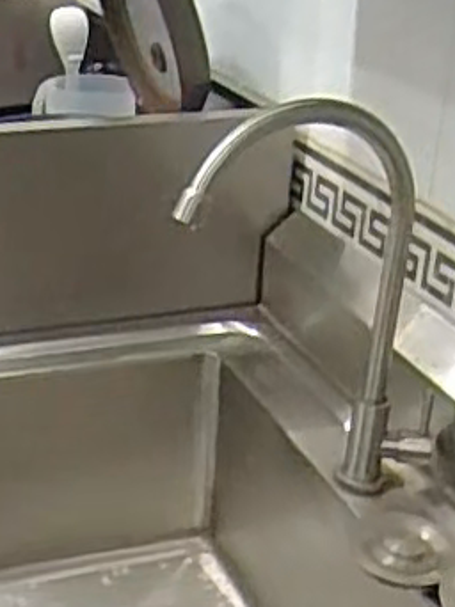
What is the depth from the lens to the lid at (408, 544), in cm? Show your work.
Edges: (356, 548), (448, 548)
True size across the line of sight ≈ 6.9 cm
Size in the image = 448 − 356 = 92 px
Focal length ≈ 1040 px
Depth = focal length × true size / size in the image = 1040 × 6.9 / 92 = 78.0 cm
